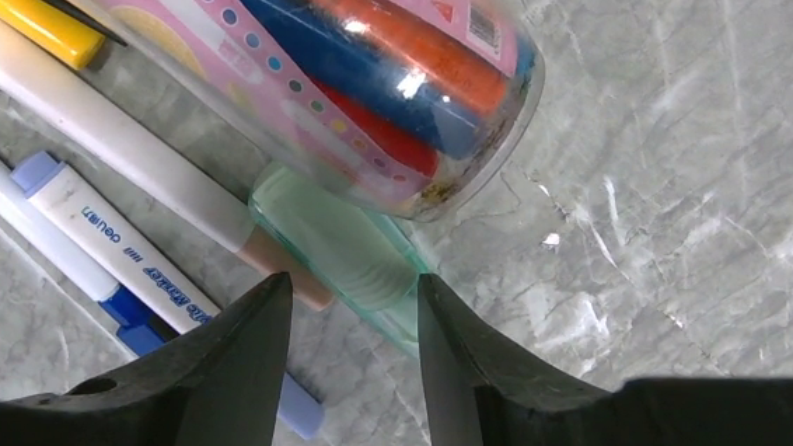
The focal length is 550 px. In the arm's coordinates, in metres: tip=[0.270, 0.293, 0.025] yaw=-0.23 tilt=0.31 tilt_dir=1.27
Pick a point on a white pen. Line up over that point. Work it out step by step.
White pen: pixel (122, 254)
Where the gripper would land: (350, 283)
Error right in the image ≈ -0.061 m
Error up in the image ≈ 0.008 m
Image right, in the arm's axes = (cos(yaw), sin(yaw)) = (cos(-0.23), sin(-0.23)) = (0.974, -0.228)
Image up, in the arm's axes = (-sin(yaw), cos(yaw)) = (0.228, 0.974)
Move = error right × image right + error up × image up = -0.061 × (0.974, -0.228) + 0.008 × (0.228, 0.974) = (-0.058, 0.022) m
New position = tip + move = (0.270, 0.293) + (-0.058, 0.022) = (0.212, 0.315) m
Length of the move = √((-0.058)² + 0.022²) = 0.062 m
Lined up before the move (within 0.02 m)? 0.062 ≥ 0.02, so no
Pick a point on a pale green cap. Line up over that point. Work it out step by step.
Pale green cap: pixel (332, 240)
Where the gripper would land: (350, 283)
Error right in the image ≈ -0.004 m
Error up in the image ≈ 0.013 m
Image right, in the arm's axes = (cos(yaw), sin(yaw)) = (cos(-0.23), sin(-0.23)) = (0.974, -0.228)
Image up, in the arm's axes = (-sin(yaw), cos(yaw)) = (0.228, 0.974)
Move = error right × image right + error up × image up = -0.004 × (0.974, -0.228) + 0.013 × (0.228, 0.974) = (-0.001, 0.014) m
New position = tip + move = (0.270, 0.293) + (-0.001, 0.014) = (0.269, 0.307) m
Length of the move = √((-0.001)² + 0.014²) = 0.014 m
Lined up before the move (within 0.02 m)? 0.014 < 0.02, so yes
